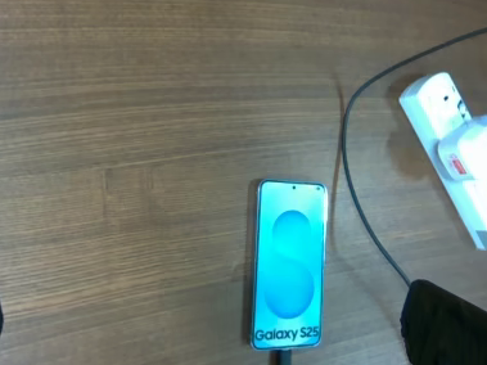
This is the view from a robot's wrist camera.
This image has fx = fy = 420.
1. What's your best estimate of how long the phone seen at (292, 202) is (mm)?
About 142 mm, I think.
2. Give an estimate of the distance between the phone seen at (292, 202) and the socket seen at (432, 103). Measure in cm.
It's about 18.8 cm.
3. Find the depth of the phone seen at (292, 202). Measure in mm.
The phone seen at (292, 202) sits about 371 mm away.
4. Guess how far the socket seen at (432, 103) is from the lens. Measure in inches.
Approximately 16.6 in.
